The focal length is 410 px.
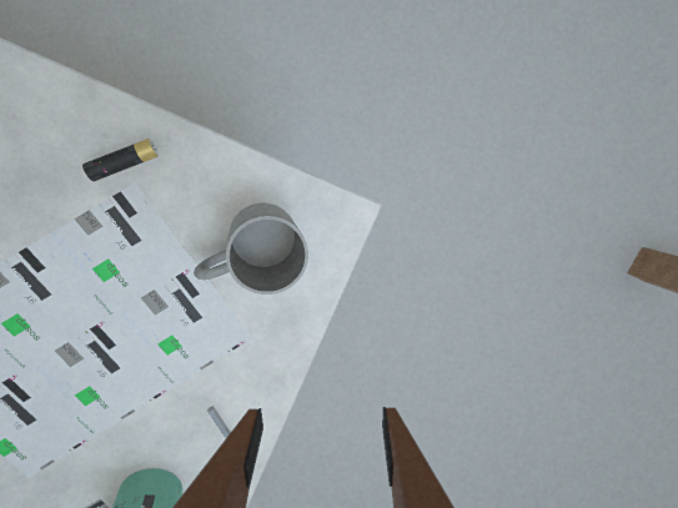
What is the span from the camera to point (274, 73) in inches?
43.92

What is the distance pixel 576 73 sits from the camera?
131.5 centimetres

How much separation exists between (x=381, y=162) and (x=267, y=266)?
0.869m

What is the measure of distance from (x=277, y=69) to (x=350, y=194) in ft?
2.648

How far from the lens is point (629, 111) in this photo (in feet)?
4.579

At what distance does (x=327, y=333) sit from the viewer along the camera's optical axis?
4.440 feet

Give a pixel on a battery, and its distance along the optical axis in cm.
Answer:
[120, 160], 38.2 cm

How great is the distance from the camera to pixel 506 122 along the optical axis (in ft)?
4.281

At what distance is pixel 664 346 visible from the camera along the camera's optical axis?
5.666 ft

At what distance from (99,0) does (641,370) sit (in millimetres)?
2292

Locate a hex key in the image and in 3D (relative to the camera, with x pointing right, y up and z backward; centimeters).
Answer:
(219, 421), at (-14.5, -20.2, -48.5)

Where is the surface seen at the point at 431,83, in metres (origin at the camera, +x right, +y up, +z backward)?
(0.272, 0.505, -1.219)

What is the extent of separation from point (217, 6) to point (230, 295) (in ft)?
3.003

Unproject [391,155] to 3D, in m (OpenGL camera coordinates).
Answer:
(0.158, 0.299, -1.247)

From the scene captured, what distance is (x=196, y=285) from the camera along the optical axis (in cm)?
44.5

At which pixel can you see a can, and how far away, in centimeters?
(144, 501), 43.9 centimeters

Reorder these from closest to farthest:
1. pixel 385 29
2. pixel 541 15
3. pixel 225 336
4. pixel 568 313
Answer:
pixel 225 336 < pixel 385 29 < pixel 541 15 < pixel 568 313

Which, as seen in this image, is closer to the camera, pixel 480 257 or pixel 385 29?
pixel 385 29

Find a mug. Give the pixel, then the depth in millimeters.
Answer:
(260,251), 448 millimeters

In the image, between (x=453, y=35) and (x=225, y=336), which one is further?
(x=453, y=35)

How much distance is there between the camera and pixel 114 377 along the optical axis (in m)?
0.451
